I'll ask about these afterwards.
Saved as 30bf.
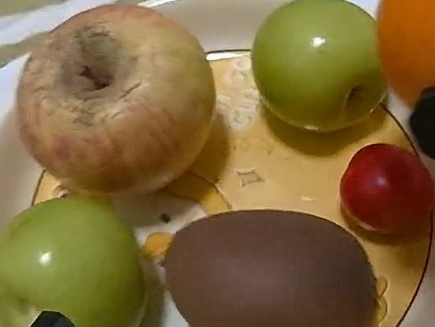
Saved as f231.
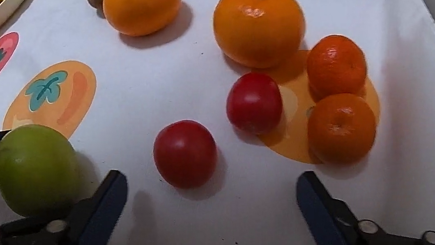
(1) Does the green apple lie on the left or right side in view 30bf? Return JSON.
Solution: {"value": "right"}
